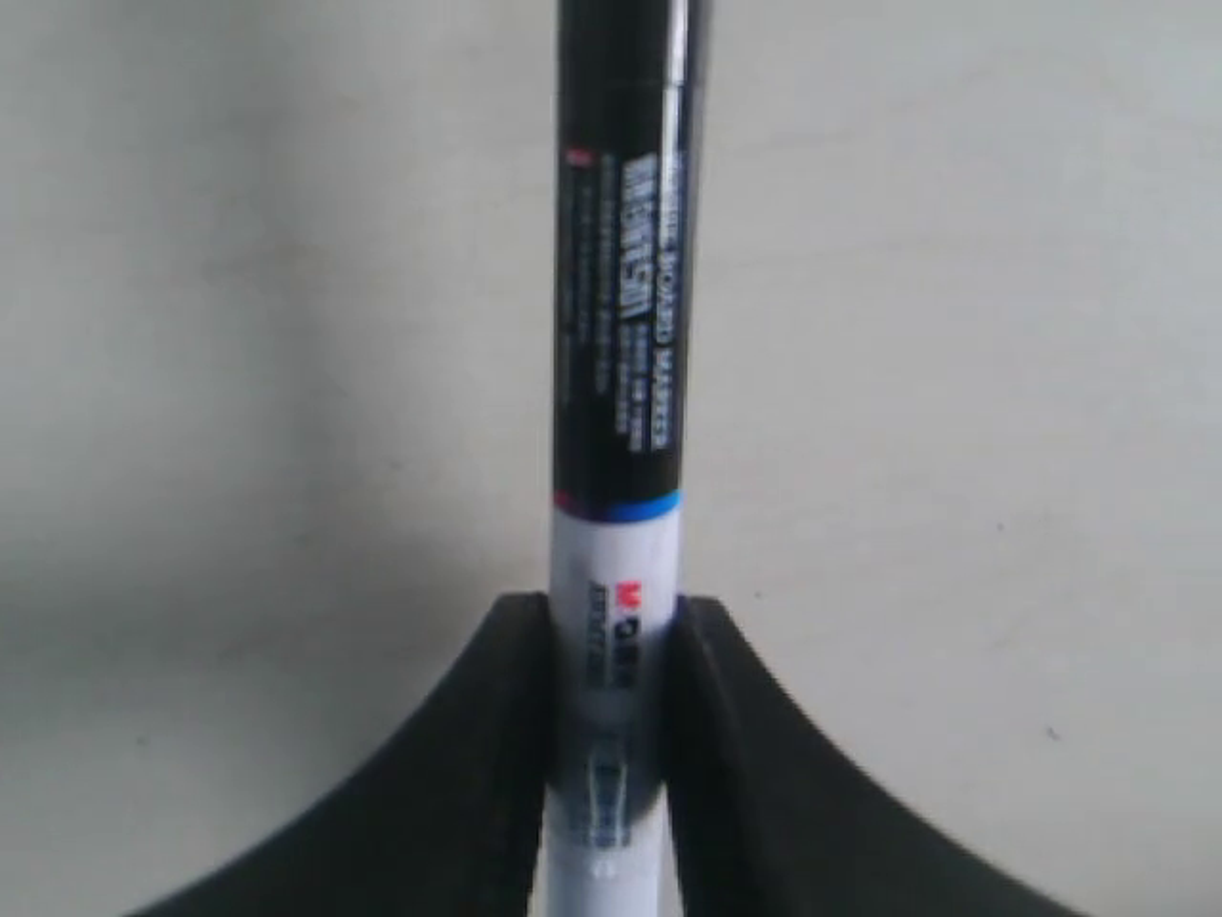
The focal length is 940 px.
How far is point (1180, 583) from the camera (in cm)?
14.4
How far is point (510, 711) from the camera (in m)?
0.087
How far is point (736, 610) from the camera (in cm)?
14.0
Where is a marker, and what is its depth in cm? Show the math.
Location: (615, 383)
Endpoints: (552, 457), (680, 459)
Apparent size = sqrt((680 - 552)^2 + (459 - 457)^2) = 128 px
True size: about 1.3 cm
Depth = focal length * true size / apparent size = 940 * 1.3 / 128 = 9.5 cm
